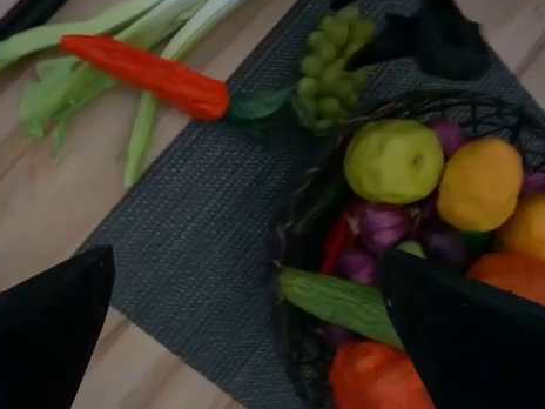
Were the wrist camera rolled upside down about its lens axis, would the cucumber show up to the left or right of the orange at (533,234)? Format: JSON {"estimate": "right"}
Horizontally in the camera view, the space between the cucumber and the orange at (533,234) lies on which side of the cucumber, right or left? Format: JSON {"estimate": "right"}
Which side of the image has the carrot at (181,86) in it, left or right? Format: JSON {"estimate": "left"}
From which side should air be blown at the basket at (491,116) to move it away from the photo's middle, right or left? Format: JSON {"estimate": "left"}
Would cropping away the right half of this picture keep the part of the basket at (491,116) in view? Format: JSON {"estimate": "no"}
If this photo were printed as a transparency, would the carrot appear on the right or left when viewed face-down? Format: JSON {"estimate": "right"}
